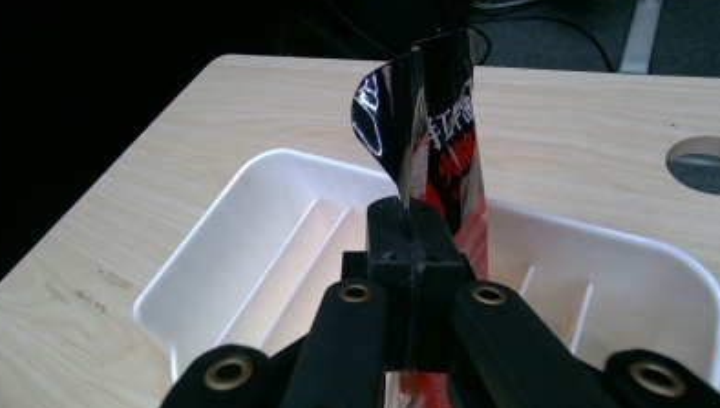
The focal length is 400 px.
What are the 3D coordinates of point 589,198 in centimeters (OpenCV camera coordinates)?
(15.4, -0.4, 26.5)

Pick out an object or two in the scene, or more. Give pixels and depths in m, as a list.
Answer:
- tray (200, 273): 0.229 m

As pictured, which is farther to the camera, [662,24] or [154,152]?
[662,24]

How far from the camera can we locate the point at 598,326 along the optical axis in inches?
8.00

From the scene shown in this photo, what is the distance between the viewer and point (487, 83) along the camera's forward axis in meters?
0.36

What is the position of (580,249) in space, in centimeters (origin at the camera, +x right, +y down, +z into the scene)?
(9.4, 2.0, 17.0)

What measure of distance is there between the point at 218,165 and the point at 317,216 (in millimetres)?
202

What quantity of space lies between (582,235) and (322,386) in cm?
14.9

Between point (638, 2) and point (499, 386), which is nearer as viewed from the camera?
point (499, 386)

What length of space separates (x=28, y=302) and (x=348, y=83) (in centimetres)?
37.5

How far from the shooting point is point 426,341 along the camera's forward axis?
8.0 centimetres

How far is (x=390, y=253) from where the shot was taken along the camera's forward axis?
8.1 centimetres

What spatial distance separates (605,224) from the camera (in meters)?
0.25

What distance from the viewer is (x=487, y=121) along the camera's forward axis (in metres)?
0.33

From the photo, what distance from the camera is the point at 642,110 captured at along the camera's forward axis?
0.29 meters

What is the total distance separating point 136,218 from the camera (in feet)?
1.30

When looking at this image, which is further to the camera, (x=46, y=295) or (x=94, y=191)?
(x=94, y=191)

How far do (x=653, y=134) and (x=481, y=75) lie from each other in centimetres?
14.6
